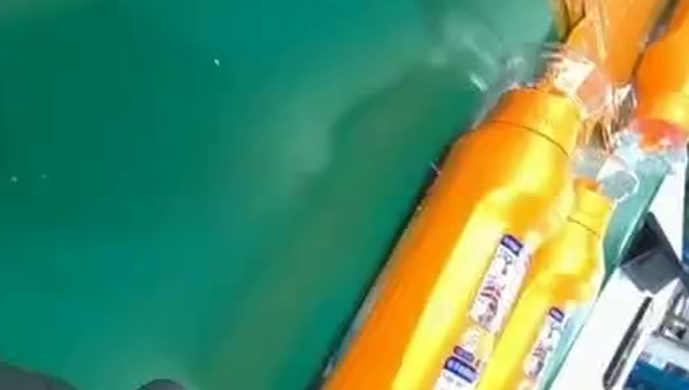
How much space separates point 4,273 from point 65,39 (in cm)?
7.5

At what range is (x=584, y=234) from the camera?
0.484 m

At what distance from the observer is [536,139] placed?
0.392 metres

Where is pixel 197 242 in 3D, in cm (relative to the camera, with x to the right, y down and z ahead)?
(-6.0, 2.0, 27.8)

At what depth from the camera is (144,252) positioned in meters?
0.256

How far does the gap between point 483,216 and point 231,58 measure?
172 mm

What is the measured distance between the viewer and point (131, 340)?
26.6 centimetres

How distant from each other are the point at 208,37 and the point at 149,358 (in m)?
0.131

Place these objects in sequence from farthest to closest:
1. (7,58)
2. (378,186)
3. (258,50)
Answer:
(378,186), (258,50), (7,58)

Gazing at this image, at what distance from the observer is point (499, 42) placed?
434mm

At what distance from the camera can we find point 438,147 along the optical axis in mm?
424

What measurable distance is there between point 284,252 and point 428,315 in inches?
3.25

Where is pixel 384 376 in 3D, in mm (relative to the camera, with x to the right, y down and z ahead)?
(20, 92, 349)

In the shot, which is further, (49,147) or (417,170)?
(417,170)

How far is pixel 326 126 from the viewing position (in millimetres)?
325

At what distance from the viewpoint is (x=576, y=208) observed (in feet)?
1.602

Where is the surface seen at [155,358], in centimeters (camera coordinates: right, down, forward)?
(-7.9, 6.9, 28.1)

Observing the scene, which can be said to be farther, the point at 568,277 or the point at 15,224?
the point at 568,277

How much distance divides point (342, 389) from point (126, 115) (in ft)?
0.641

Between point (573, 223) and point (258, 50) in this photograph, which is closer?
point (258, 50)

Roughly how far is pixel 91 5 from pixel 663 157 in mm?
533

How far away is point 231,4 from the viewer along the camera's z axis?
0.250 metres

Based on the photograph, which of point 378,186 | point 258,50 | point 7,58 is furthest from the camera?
point 378,186
